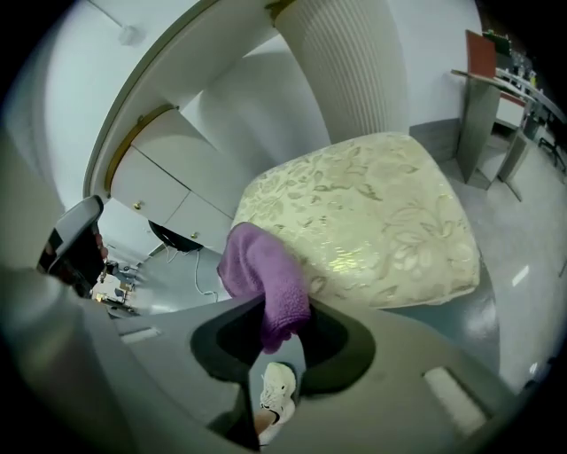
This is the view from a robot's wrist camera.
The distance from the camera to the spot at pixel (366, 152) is 15.5 cm.
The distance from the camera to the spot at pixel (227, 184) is 48.2 cm.
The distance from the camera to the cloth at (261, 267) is 10.9 cm.
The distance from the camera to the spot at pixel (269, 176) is 24.7 cm.
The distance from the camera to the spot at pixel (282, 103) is 51.3 cm.
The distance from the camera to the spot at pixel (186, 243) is 107.3 cm.
